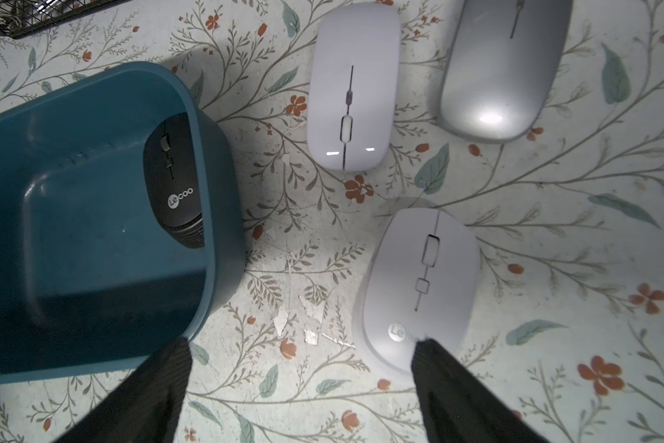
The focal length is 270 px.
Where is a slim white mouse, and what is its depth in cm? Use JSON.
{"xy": [357, 44], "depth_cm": 18.1}
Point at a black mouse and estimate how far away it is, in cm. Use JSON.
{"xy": [168, 150], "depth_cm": 19.8}
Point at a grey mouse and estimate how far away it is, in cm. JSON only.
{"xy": [514, 22], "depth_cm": 15.6}
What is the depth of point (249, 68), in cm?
22.6
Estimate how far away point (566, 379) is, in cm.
15.7
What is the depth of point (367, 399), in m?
0.181
